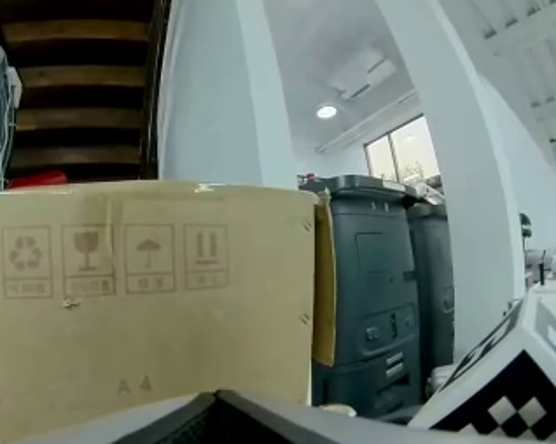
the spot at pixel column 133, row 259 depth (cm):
22.6
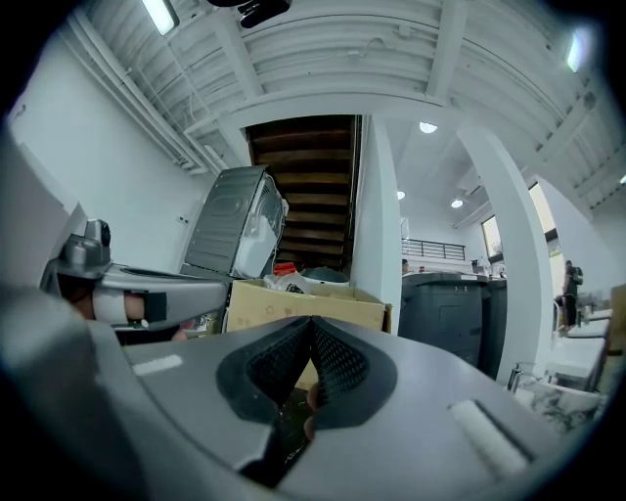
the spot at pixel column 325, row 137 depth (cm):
134.0
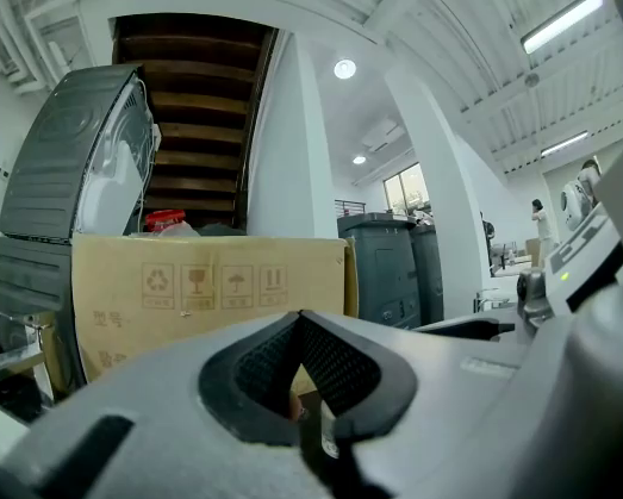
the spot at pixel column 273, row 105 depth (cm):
110.2
